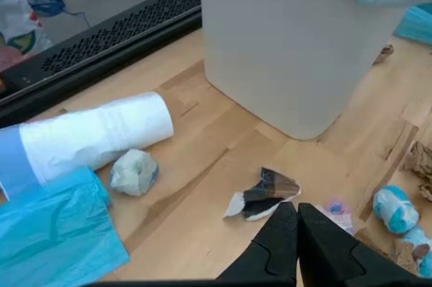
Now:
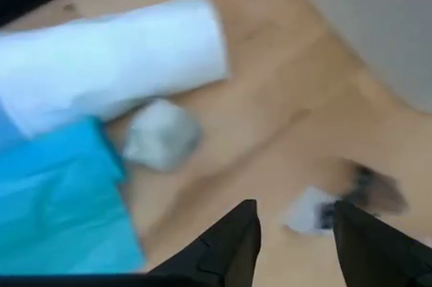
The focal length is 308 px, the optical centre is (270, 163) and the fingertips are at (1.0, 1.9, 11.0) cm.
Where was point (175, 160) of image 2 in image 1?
[145, 186]
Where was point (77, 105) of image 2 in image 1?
[77, 158]
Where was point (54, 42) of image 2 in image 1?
[64, 121]
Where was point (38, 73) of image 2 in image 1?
[54, 139]
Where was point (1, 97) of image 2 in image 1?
[29, 156]
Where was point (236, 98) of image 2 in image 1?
[181, 148]
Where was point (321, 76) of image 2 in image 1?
[234, 128]
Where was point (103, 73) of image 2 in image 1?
[95, 137]
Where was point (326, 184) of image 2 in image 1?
[247, 188]
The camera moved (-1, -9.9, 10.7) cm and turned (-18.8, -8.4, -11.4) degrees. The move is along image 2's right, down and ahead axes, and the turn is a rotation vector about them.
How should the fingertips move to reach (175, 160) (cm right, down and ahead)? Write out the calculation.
Same point in image 1: (145, 186)
Lens distortion: small
With the camera's turn undone = (145, 186) rotated by (18.8, 8.4, 11.4) degrees = (199, 64)
Disparity in y = 64 − 160 = -96 px
Pixels from centre = 64 − 163 = -99 px
Depth = (focal length × move down − pixels from centre × move ahead) ÷ disparity = (308 × (-9.9) − (-99) × 10.7) ÷ (-96) = (-3049.2 − (-1059.3)) ÷ (-96) = -1989.9 ÷ (-96) = 20.7 cm
Right of the camera = (x − centre x) × depth ÷ focal length = (175 − 270) × 20.7 ÷ 308 = -6.4 cm
Down from the camera = (y − centre y) × depth ÷ focal length = (160 − 163) × 20.7 ÷ 308 = -0.2 cm
From the fingertips = (right, down, depth) − fingertips = (-6.4, -0.2, 20.7) − (1.0, 1.9, 11.0) = (-7.4, -2.1, 9.7) cm
Would the fingertips close on that exact spot? no
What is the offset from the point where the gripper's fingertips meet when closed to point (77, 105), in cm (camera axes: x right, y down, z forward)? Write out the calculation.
Same point in image 1: (77, 158)
Lens distortion: small
With the camera's turn undone = (77, 158) rotated by (18.8, 8.4, 11.4) degrees = (137, 23)
Disparity in y = 23 − 105 = -82 px
Pixels from centre = 23 − 163 = -140 px
Depth = (focal length × move down − pixels from centre × move ahead) ÷ disparity = (308 × (-9.9) − (-140) × 10.7) ÷ (-82) = (-3049.2 − (-1498)) ÷ (-82) = -1551.2 ÷ (-82) = 18.9 cm
Right of the camera ≈ -12.0 cm
Down from the camera ≈ -3.6 cm
From the fingertips = (right, down, depth) − fingertips = (-12.0, -3.6, 18.9) − (1.0, 1.9, 11.0) = (-13.0, -5.5, 7.9) cm
Would the fingertips close on that exact spot? no
